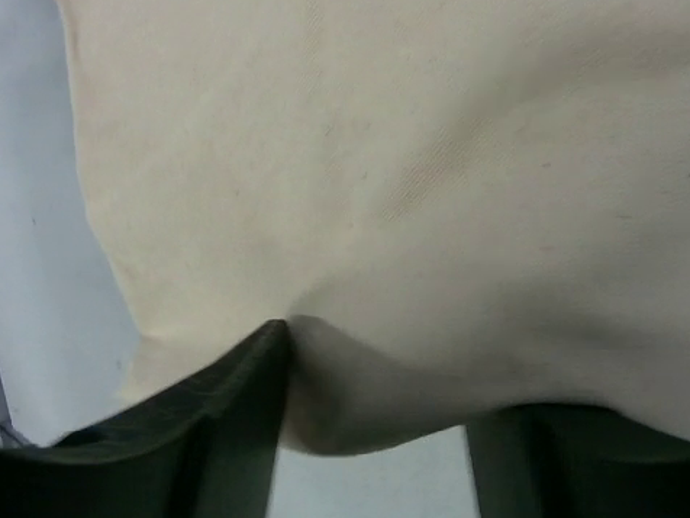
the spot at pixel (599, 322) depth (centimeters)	10.5
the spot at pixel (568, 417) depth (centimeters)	8.2
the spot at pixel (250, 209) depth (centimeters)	16.9
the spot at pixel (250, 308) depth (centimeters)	17.3
